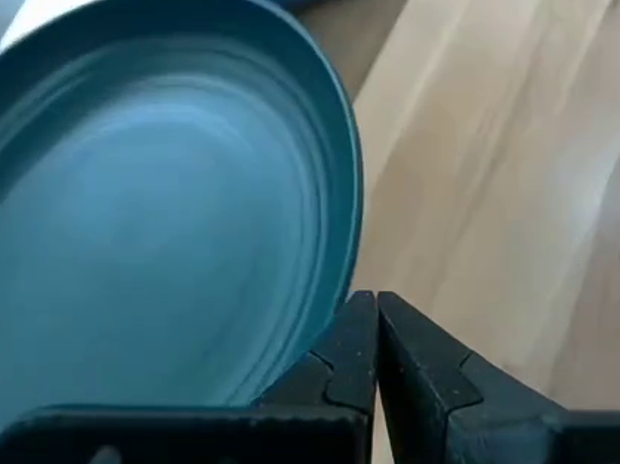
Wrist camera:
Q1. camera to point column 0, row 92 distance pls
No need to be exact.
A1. 195 mm.

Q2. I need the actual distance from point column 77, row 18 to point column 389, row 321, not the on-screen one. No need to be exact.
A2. 178 mm.

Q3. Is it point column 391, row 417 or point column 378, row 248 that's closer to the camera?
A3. Point column 391, row 417.

